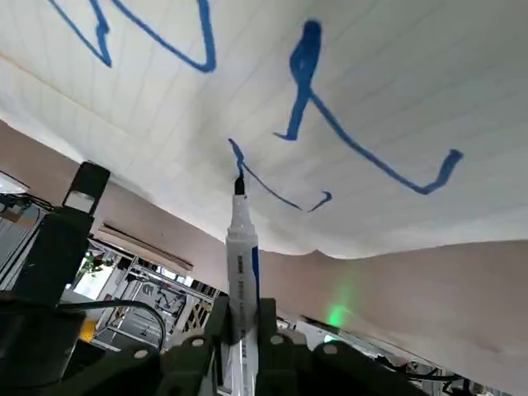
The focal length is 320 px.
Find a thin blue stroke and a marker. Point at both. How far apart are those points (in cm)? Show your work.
Thin blue stroke: at (303, 59), depth ≈ 7.2 cm
Marker: at (241, 241), depth ≈ 13.2 cm
Gap across the image ≈ 5.2 cm
Depth gap = 13.2 − 7.2 = 6.0 cm
Distance = √(gap across the image² + depth gap²) = √(5.2² + 6.0²) = 7.9 cm
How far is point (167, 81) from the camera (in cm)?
9.9
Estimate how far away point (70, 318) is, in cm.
25.0
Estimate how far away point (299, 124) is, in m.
0.094
